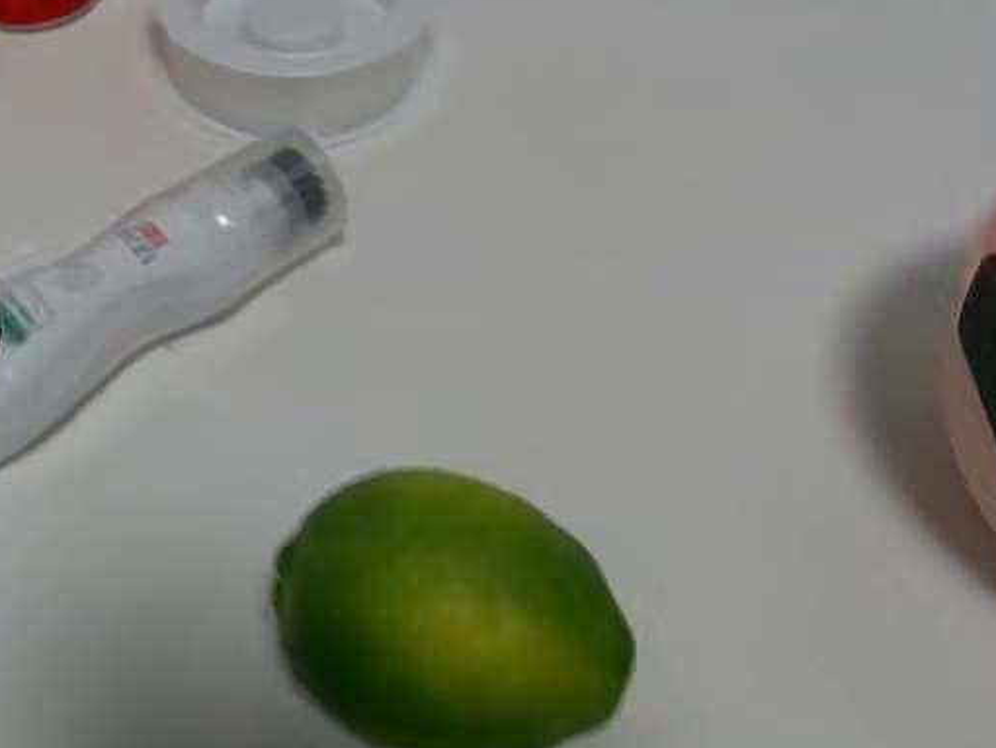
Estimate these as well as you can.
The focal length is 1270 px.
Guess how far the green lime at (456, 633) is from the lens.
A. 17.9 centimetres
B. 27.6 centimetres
B
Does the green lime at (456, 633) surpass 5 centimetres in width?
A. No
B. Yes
B
